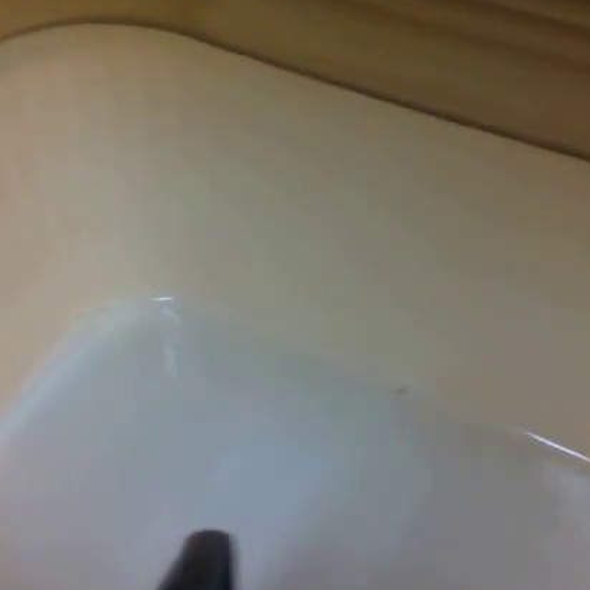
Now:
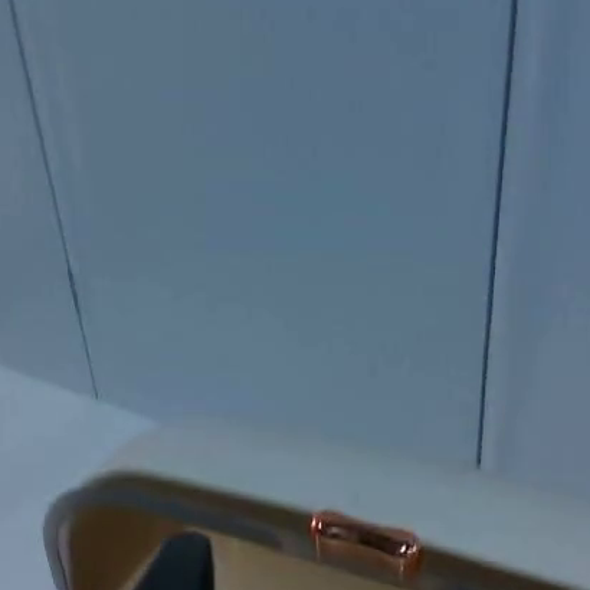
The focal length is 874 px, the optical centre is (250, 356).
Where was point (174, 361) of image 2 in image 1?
out of view
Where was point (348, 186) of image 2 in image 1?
out of view
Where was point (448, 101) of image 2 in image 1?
out of view
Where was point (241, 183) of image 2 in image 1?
out of view
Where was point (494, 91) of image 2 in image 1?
out of view
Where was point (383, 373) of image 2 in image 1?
out of view
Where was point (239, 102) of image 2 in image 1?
out of view
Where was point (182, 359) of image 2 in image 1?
out of view
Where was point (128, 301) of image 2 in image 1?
out of view
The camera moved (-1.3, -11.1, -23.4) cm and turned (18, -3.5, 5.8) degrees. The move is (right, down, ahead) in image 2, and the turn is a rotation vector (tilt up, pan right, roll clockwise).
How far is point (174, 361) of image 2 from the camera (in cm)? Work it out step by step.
Same point in image 1: out of view, so can't triangulate
Estimated depth ≈ 77.9 cm
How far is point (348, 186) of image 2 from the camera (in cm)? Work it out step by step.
Same point in image 1: out of view, so can't triangulate
Estimated depth ≈ 58.8 cm
